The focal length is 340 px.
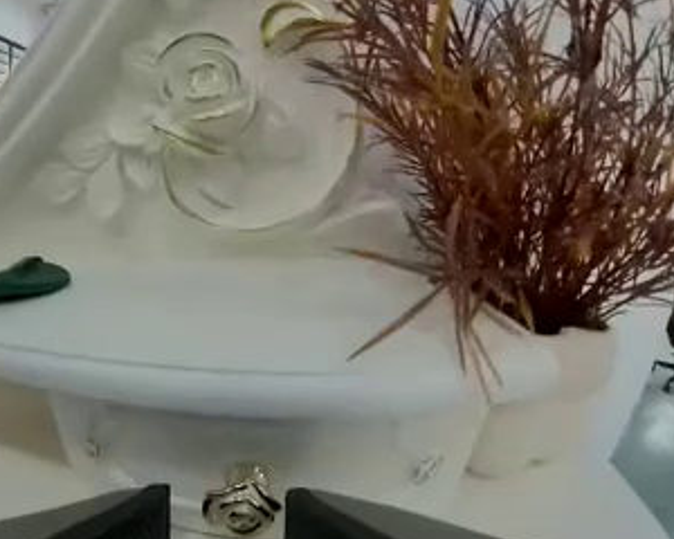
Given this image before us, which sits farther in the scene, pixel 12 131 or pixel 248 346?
pixel 12 131

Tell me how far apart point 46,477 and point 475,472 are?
228mm

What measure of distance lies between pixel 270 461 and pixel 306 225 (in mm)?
130

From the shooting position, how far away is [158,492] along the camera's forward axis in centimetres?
7.4

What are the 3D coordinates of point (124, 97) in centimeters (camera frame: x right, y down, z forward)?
(-11.6, -10.7, 16.7)

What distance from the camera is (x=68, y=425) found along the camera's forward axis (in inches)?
3.51

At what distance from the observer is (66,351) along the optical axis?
0.254 feet

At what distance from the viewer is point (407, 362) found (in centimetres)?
8.9

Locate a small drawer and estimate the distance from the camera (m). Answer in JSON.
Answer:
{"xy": [160, 436], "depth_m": 0.092}

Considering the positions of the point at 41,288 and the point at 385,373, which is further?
the point at 41,288

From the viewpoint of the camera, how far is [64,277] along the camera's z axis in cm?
13.2

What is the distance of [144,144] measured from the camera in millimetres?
173

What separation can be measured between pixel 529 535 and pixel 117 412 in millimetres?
189

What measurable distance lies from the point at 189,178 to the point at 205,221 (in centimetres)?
2.6

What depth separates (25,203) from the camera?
0.170 metres

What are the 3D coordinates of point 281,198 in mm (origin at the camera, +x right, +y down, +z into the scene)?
(-29, -40, 190)

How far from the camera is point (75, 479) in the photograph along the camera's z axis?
115mm

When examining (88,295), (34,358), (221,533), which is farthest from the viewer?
(88,295)
